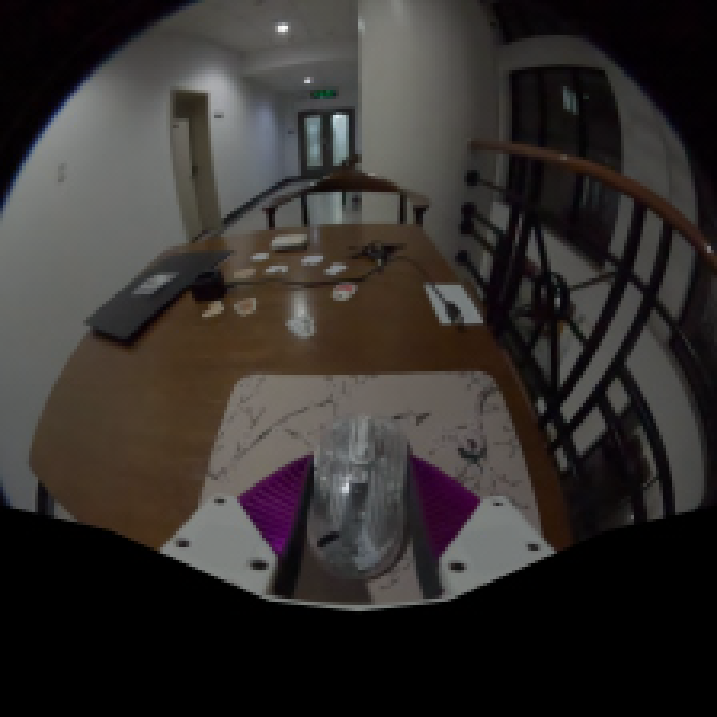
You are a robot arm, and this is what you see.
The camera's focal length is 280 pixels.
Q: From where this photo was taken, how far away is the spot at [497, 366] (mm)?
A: approximately 281 millimetres
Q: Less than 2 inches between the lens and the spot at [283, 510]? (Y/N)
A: N
